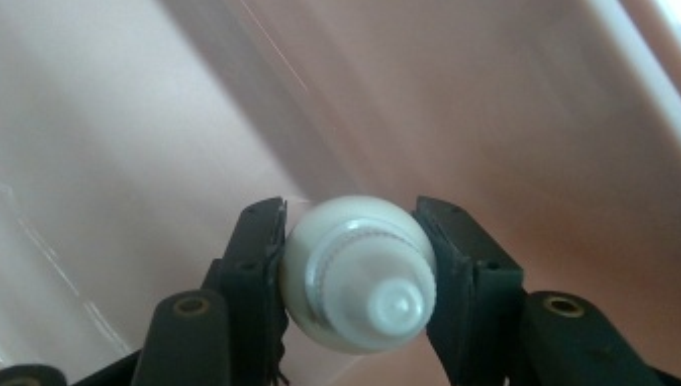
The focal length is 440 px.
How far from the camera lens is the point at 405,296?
0.075 meters

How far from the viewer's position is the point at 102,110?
157 mm

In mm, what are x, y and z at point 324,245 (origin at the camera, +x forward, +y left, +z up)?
(81, 3, -10)

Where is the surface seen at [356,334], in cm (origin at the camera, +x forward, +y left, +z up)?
(7.6, -0.3, -2.5)

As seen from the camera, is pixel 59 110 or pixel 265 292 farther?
pixel 59 110

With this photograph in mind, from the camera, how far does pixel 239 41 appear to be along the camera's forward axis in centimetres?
16.8

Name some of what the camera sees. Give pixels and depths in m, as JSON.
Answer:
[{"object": "bottle", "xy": [360, 273], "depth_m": 0.076}]

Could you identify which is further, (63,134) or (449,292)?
(63,134)

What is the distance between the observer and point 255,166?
0.168 m

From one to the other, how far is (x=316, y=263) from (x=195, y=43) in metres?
0.121

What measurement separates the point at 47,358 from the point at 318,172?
0.395ft

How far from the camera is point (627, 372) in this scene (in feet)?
0.191

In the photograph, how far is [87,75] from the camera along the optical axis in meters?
0.156

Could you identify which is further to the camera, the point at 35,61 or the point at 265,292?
the point at 35,61

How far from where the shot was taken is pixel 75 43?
156mm

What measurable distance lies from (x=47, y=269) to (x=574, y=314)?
0.537ft

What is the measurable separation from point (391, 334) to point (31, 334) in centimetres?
14.3

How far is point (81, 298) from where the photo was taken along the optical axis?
152 mm
